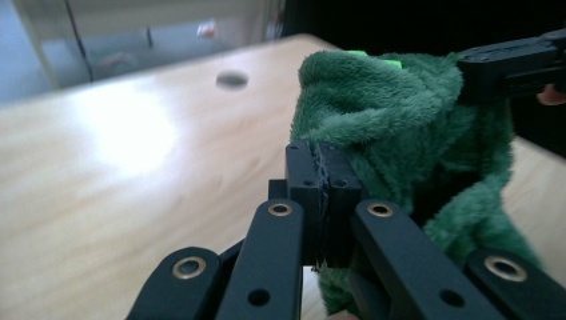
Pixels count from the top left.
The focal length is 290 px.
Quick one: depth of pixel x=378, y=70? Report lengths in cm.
Somewhere near 14 cm.
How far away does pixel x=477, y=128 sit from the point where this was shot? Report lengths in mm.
168 mm, roughly.
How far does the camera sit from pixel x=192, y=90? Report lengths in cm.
41 cm or so.
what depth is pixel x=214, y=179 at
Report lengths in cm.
29 cm, roughly.
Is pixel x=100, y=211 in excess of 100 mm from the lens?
yes
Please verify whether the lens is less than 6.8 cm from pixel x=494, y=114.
no
